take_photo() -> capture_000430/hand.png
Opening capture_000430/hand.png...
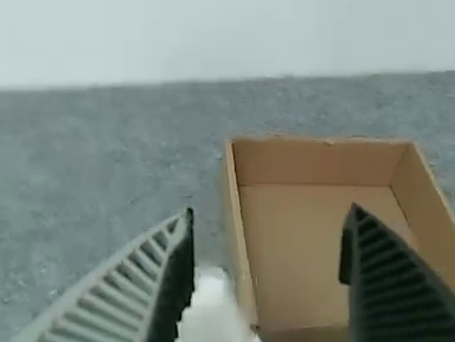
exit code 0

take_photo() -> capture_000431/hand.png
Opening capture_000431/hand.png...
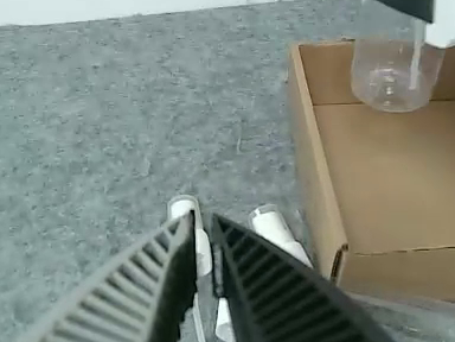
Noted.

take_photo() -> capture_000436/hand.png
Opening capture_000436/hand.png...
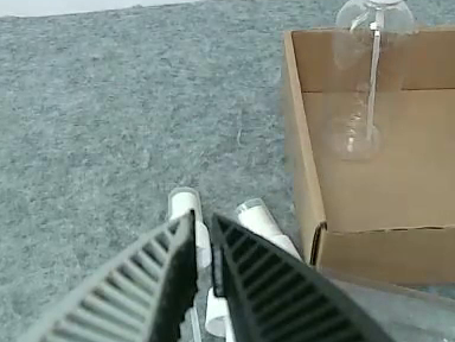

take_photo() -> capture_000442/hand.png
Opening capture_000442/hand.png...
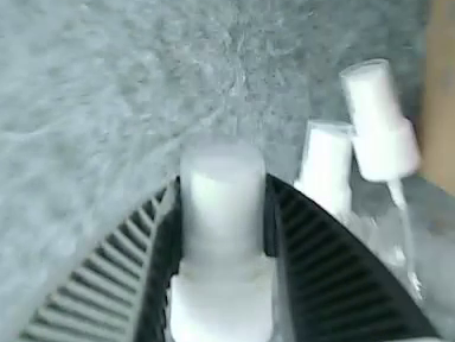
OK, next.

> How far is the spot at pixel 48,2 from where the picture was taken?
0.201 meters
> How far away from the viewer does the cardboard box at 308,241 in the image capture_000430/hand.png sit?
0.405 meters
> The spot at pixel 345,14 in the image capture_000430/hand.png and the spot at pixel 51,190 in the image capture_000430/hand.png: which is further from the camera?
The spot at pixel 345,14 in the image capture_000430/hand.png
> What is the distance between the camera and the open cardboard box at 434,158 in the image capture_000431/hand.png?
0.381 meters
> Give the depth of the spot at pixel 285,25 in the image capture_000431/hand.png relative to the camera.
0.510 meters
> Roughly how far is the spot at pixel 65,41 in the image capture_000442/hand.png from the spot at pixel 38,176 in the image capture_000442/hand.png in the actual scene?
0.054 meters
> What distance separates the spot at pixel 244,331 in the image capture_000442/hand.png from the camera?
0.137 meters
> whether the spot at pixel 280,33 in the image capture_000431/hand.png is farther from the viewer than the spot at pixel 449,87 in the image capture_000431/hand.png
Yes
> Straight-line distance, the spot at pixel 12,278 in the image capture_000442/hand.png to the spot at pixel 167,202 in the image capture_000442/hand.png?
0.129 meters
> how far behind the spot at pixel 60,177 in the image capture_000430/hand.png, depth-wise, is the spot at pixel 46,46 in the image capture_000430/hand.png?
0.095 meters
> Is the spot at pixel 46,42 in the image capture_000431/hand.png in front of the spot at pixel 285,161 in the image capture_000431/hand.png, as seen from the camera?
No
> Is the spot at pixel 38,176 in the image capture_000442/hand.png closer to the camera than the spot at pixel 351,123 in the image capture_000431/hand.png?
Yes
